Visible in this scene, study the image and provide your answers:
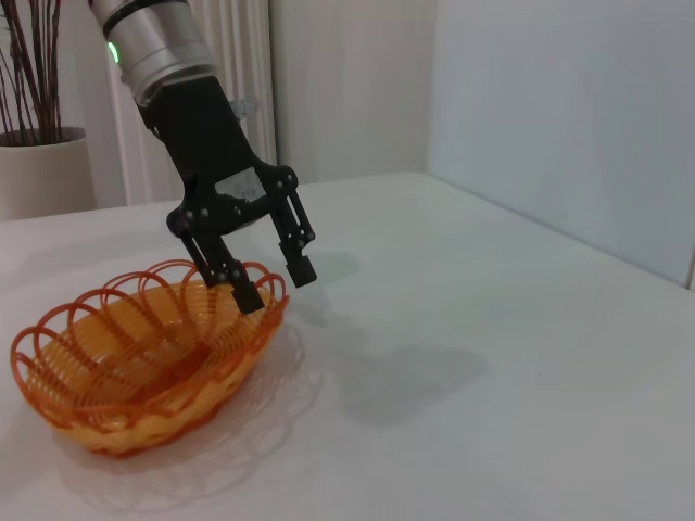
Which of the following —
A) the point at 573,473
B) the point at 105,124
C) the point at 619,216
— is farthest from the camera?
the point at 105,124

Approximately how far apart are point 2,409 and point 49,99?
1.819 meters

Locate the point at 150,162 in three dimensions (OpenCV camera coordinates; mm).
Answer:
(-485, -237, 1569)

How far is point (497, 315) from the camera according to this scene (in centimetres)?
47.3

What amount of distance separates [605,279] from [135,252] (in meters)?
0.400

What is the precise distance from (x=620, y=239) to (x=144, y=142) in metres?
1.245

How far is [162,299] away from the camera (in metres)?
0.453

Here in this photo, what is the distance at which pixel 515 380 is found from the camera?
0.397 m

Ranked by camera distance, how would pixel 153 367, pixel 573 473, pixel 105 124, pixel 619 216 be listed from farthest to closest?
pixel 105 124 > pixel 619 216 > pixel 153 367 > pixel 573 473

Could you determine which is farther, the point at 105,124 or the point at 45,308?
the point at 105,124

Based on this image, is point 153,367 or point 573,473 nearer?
point 573,473

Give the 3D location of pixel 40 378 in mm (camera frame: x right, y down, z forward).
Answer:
(-173, 64, 365)

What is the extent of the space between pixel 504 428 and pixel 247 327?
0.571ft

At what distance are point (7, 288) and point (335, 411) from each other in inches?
12.22

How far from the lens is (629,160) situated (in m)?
0.537

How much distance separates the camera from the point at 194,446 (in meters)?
0.345

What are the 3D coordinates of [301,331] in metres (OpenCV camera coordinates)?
(-0.037, 0.048, 0.454)

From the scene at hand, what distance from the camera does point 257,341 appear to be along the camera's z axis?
0.378 m

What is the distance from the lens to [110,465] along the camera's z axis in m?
0.334

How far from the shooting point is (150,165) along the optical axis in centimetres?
157.2

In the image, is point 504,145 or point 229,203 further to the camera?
point 504,145

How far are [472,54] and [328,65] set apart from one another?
0.615 metres

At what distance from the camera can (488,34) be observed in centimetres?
68.0
